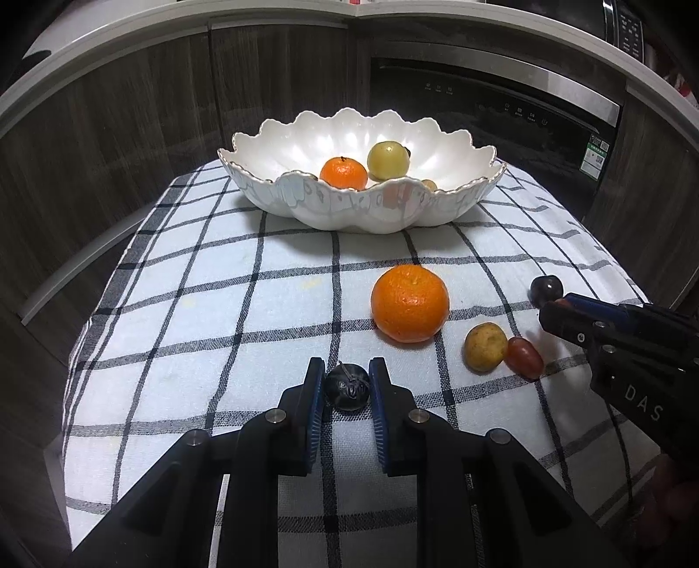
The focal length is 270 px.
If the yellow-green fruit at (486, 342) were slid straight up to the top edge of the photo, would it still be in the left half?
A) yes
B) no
B

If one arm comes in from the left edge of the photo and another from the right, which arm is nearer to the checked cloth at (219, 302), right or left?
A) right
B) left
B

